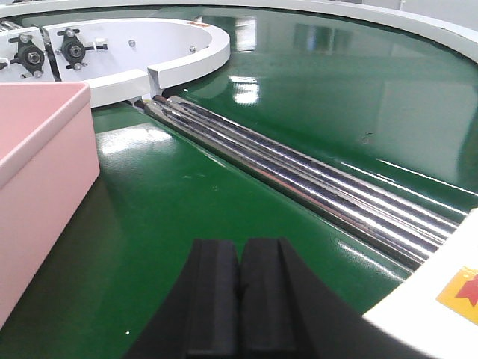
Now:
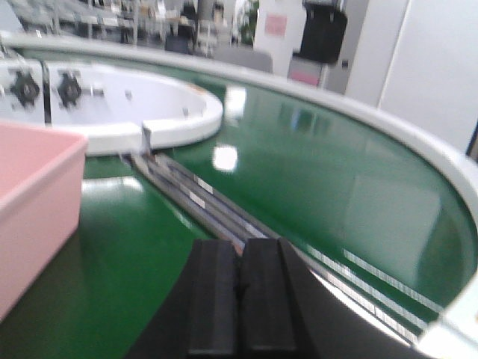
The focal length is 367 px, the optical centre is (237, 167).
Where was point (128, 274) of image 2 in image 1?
[157, 212]
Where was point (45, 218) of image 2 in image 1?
[61, 169]
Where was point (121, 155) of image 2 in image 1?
[132, 101]
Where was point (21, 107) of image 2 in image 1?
[30, 75]
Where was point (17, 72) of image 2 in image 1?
[17, 39]
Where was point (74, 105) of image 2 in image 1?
[80, 63]
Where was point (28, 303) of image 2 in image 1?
[65, 251]
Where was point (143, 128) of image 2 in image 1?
[149, 70]
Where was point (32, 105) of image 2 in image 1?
[40, 71]
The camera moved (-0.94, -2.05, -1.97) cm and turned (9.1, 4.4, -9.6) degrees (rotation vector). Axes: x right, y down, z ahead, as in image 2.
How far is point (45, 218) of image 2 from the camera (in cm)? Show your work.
Match in image 1: (61, 169)
Lens distortion: small
Corrected for the turn = (61, 169) rotated by (-9.1, -4.4, 9.6) degrees = (21, 195)
Disparity in x = 21 - 45 = -24 px
Pixels from centre = 21 - 237 = -216 px
Depth = (focal length * move right - pixels from centre * move ahead) / disparity = (367 * (-0.94) - (-216) * (-1.97)) / (-24) = (-344.98 - 425.52) / (-24) = -770.5 / (-24) = 32.1 cm
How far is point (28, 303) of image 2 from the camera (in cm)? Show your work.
Match in image 1: (65, 251)
Lens distortion: small
Corrected for the turn = (65, 251) rotated by (-9.1, -4.4, 9.6) degrees = (2, 284)
Disparity in x = 2 - 28 = -26 px
Pixels from centre = 2 - 237 = -235 px
Depth = (focal length * move right - pixels from centre * move ahead) / disparity = (367 * (-0.94) - (-235) * (-1.97)) / (-26) = (-344.98 - 462.95) / (-26) = -807.93 / (-26) = 31.1 cm
